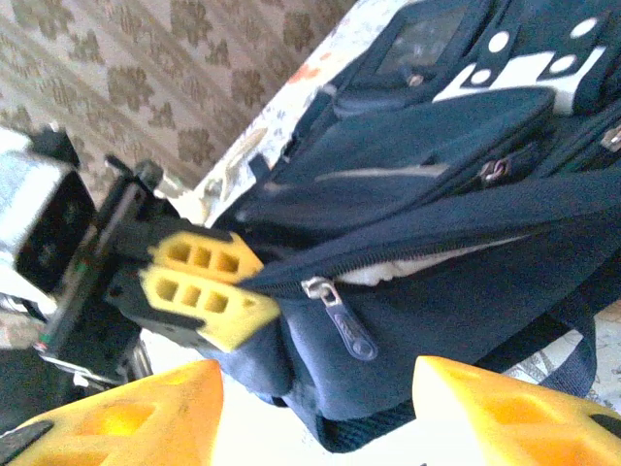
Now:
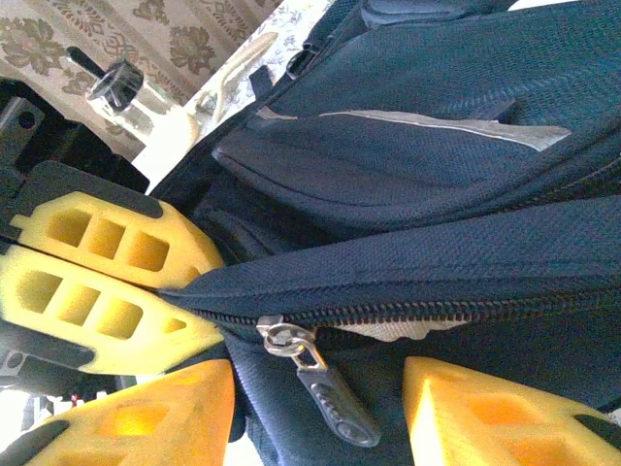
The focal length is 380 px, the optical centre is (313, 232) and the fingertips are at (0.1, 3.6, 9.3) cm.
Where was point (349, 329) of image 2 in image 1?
[351, 279]
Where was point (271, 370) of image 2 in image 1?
[310, 318]
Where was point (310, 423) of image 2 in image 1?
[339, 352]
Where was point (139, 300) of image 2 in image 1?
[225, 291]
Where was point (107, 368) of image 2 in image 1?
[213, 330]
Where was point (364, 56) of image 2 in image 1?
[339, 138]
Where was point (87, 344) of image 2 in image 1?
[200, 316]
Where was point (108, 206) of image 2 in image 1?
[201, 238]
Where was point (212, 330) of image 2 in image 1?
[271, 305]
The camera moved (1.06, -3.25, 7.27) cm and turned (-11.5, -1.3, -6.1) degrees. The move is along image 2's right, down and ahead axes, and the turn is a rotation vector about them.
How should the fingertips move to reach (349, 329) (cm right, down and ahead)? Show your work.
Same point in image 1: (351, 279)
Lens distortion: small
Corrected for the turn = (351, 279) rotated by (11.5, 1.3, 6.1) degrees = (358, 207)
Parallax in y = 207 - 329 = -122 px
Pixels from centre = 207 - 232 = -25 px
Depth = (focal length × move down - pixels from centre × move ahead) / parallax = (380 × (-3.25) - (-25) × 7.27) / (-122) = (-1235 - (-181.75)) / (-122) = -1053.25 / (-122) = 8.6 cm
Right of the camera = (x - centre x) × depth / focal length = (349 - 313) × 8.6 / 380 = 0.8 cm
Down from the camera = (y - centre y) × depth / focal length = (329 - 232) × 8.6 / 380 = 2.2 cm
Offset = (right, down, depth) - fingertips = (0.8, 2.2, 8.6) - (0.1, 3.6, 9.3) = (0.7, -1.4, -0.7) cm
Would the fingertips close on that exact spot? maybe
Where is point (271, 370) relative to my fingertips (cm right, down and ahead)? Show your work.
Same point in image 1: (310, 318)
Lens distortion: small
Corrected for the turn = (310, 318) rotated by (11.5, 1.3, 6.1) degrees = (314, 240)
Parallax in y = 240 - 370 = -130 px
Pixels from centre = 240 - 232 = 8 px
Depth = (focal length × move down - pixels from centre × move ahead) / parallax = (380 × (-3.25) - 8 × 7.27) / (-130) = (-1235 - 58.16) / (-130) = -1293.16 / (-130) = 9.9 cm
Right of the camera = (x - centre x) × depth / focal length = (271 - 313) × 9.9 / 380 = -1.1 cm
Down from the camera = (y - centre y) × depth / focal length = (370 - 232) × 9.9 / 380 = 3.6 cm
Offset = (right, down, depth) - fingertips = (-1.1, 3.6, 9.9) - (0.1, 3.6, 9.3) = (-1.2, 0.0, 0.6) cm
Would the fingertips close on that exact spot? maybe
